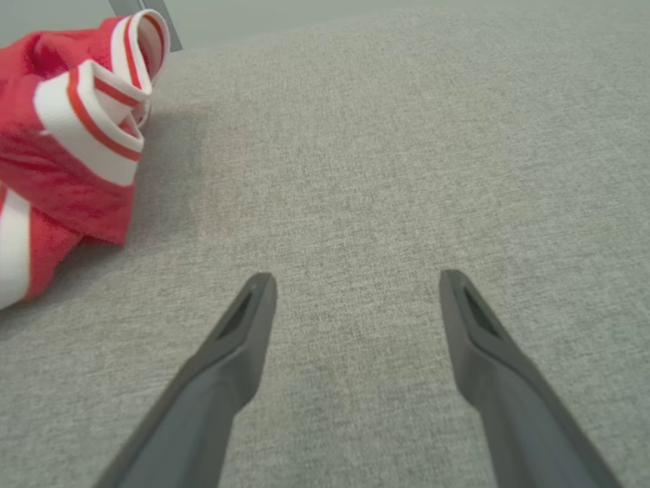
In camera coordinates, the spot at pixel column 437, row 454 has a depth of 0.11 m.
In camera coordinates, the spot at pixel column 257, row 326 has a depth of 0.09 m.
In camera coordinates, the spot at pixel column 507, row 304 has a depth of 0.14 m.
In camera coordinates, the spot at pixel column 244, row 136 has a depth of 0.22 m.
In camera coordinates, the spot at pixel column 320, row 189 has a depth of 0.19 m.
